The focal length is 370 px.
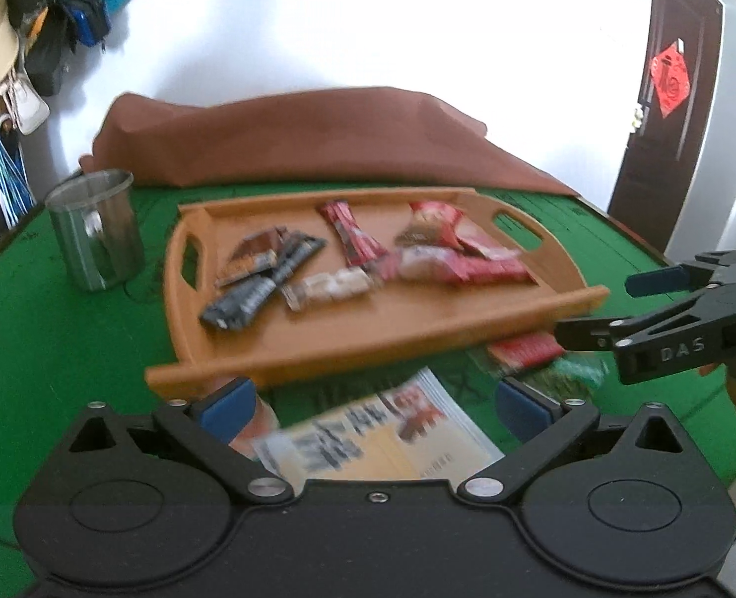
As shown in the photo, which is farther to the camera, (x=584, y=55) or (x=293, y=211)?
(x=584, y=55)

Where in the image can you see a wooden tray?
(329, 344)

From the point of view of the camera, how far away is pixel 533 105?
3.294ft

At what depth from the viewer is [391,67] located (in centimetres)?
87.2

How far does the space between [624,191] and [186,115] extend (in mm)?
1852

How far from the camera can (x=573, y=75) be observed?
948 mm

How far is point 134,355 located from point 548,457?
0.26 metres

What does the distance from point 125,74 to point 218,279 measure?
89.5cm

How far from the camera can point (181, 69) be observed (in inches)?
29.31

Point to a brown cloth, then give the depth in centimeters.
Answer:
[305,136], 53.2 centimeters

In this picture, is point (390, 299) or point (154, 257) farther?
point (154, 257)

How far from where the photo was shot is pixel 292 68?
82.1cm

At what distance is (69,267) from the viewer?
0.26m

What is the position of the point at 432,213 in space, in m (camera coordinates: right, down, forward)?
(0.062, -0.082, 0.346)

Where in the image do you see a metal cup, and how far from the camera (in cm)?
(96, 231), 22.9 cm

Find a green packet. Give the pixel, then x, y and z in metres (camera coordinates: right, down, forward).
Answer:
[573, 374], at (0.141, 0.053, 0.222)

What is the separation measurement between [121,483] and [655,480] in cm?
10.3

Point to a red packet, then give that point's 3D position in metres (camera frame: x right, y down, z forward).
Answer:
(524, 350), at (0.114, 0.038, 0.253)

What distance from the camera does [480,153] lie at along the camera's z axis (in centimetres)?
58.1

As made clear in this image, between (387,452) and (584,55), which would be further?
(584,55)

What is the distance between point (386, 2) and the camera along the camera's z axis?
747 millimetres

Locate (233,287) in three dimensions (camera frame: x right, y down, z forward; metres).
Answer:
(-0.108, -0.009, 0.282)
